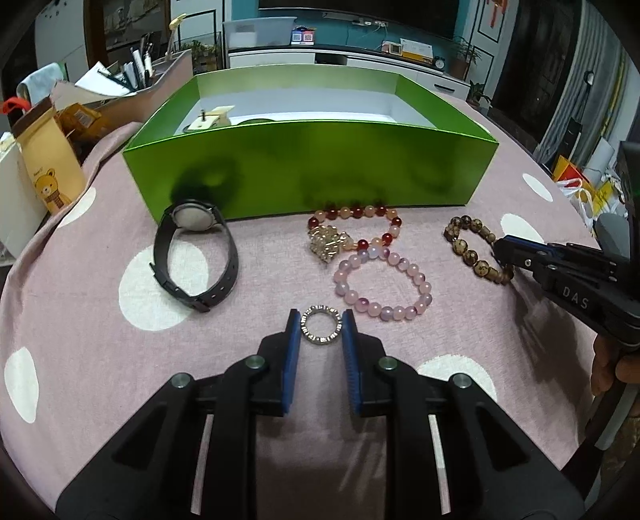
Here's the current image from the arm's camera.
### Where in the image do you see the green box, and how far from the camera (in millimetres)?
column 304, row 168, 146 mm

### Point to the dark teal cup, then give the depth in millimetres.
I can't tell, because I don't see any dark teal cup.

